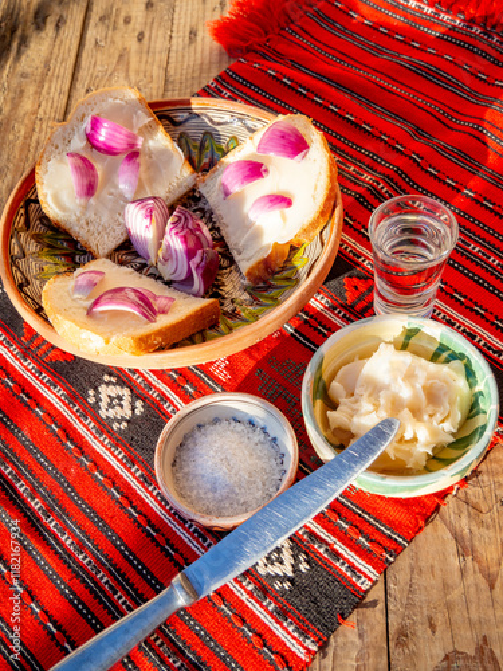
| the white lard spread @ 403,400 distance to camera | 19.3 inches |
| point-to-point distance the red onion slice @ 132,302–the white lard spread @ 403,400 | 6.5 inches |
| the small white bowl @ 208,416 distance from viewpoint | 21.3 inches |
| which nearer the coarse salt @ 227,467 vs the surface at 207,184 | the coarse salt @ 227,467 |
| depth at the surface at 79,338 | 21.4 inches |
